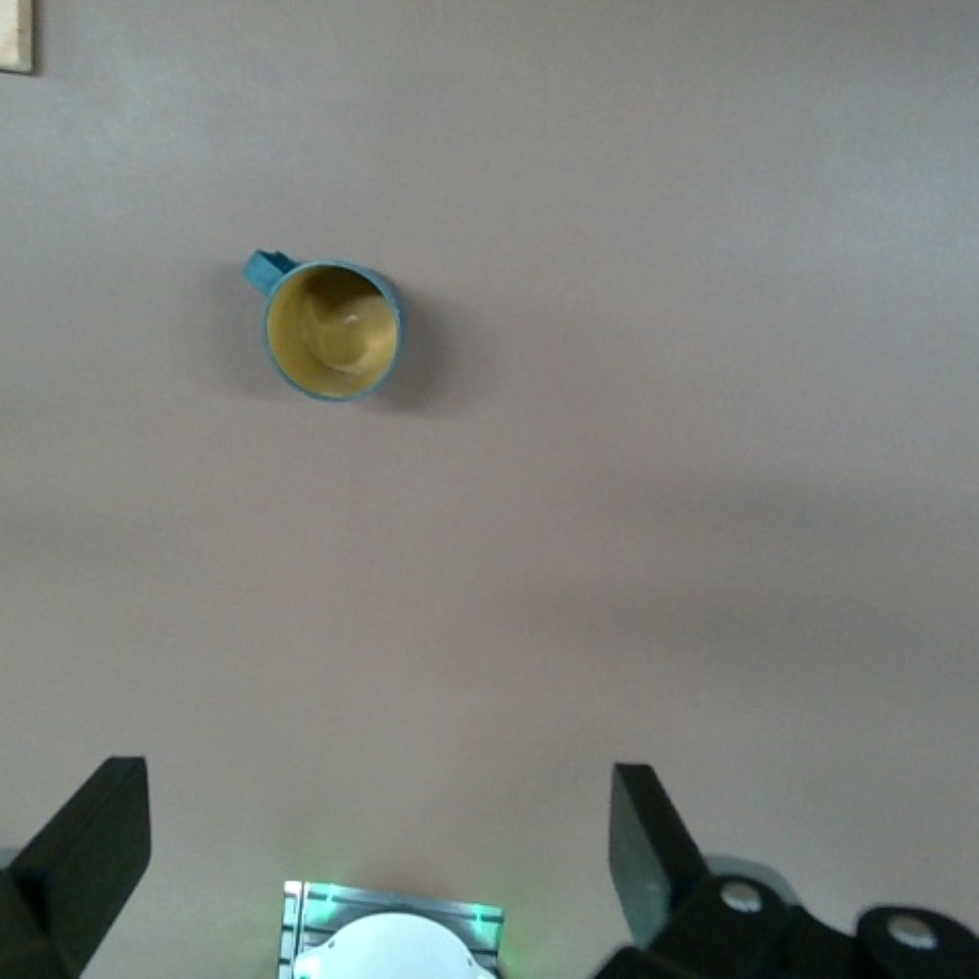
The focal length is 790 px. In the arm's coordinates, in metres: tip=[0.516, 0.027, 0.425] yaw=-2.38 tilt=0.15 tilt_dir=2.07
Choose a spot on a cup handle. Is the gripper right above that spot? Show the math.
Cup handle: pixel (268, 266)
Where the gripper would land: (441, 425)
Gap right in the image: about -0.100 m
Gap up in the image: about 0.111 m
Image right, in the arm's axes = (cos(yaw), sin(yaw)) = (cos(-2.38), sin(-2.38)) = (-0.724, -0.690)
Image up, in the arm's axes = (-sin(yaw), cos(yaw)) = (0.690, -0.724)
Move = gap right * image right + gap up * image up = -0.100 * (-0.724, -0.690) + 0.111 * (0.690, -0.724) = (0.149, -0.011) m
Target = tip + move = (0.516, 0.027) + (0.149, -0.011) = (0.665, 0.016) m
Length of the move = sqrt(0.149^2 + (-0.011)^2) = 0.149 m
Lined up (within 0.02 m)? 0.149 >= 0.02, so no
